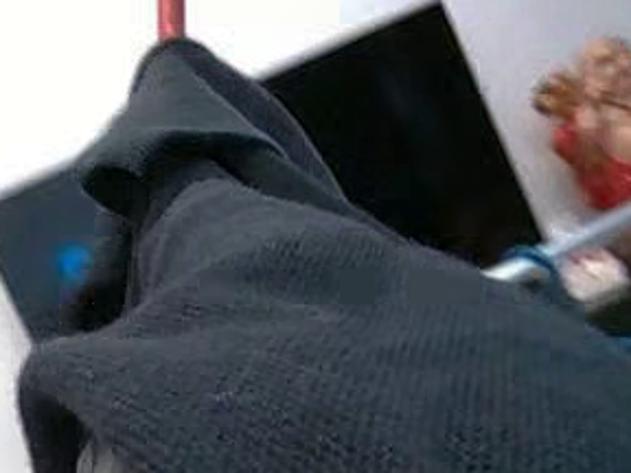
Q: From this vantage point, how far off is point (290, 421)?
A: 6.0 centimetres
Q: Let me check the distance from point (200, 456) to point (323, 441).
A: 0.8 centimetres
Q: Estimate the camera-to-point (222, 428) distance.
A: 6.1 centimetres
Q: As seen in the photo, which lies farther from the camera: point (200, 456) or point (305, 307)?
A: point (305, 307)
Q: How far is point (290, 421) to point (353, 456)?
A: 0.5 centimetres
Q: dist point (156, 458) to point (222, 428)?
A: 0.5 centimetres
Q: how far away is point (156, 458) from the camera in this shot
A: 6.0 centimetres
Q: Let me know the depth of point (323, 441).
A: 5.9 centimetres
